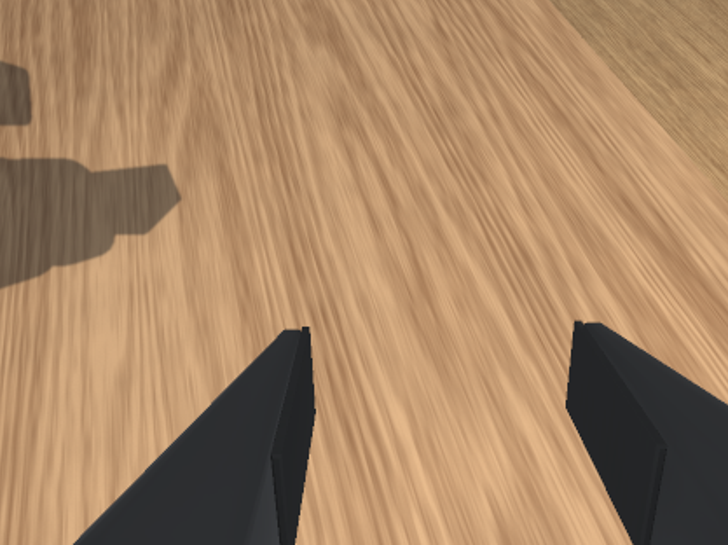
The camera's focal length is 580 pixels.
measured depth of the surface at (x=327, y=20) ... 47.5 centimetres.
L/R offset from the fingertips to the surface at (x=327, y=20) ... 5.1 centimetres left.
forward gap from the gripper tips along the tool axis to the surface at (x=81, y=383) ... 16.3 centimetres.
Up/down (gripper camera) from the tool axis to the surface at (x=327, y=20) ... Up.
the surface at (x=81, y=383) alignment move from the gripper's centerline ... 16.0 centimetres left, 11.3 centimetres down.
